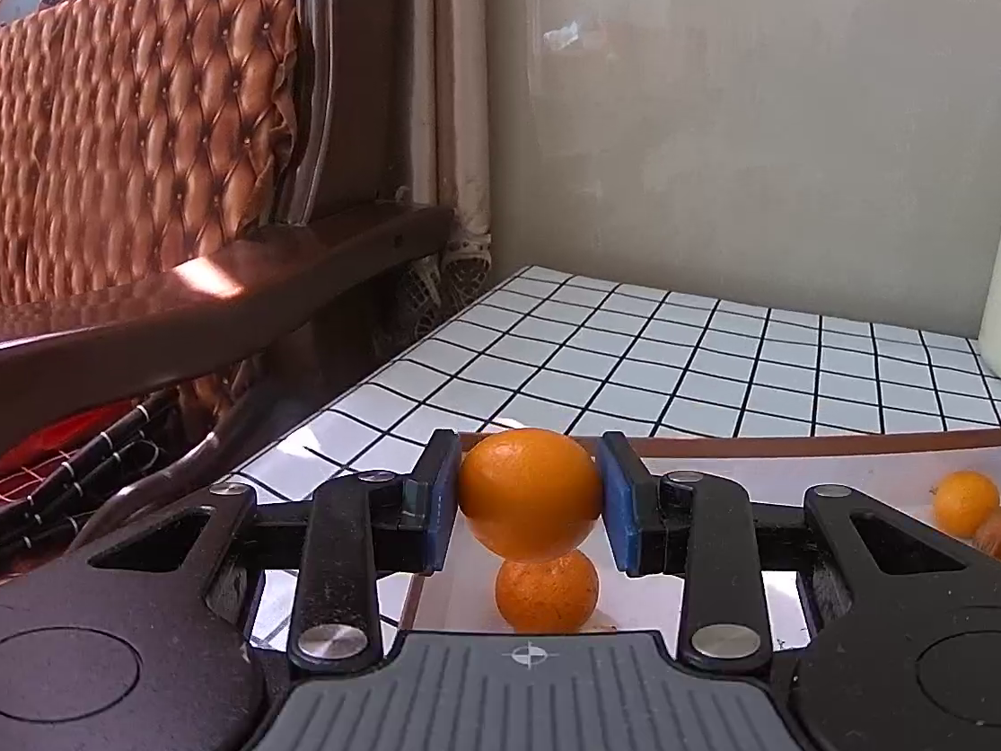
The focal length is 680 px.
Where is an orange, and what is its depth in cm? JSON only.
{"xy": [528, 487], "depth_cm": 12.9}
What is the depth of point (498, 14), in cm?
64.2
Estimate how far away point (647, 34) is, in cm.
58.9
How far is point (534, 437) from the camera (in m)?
0.137
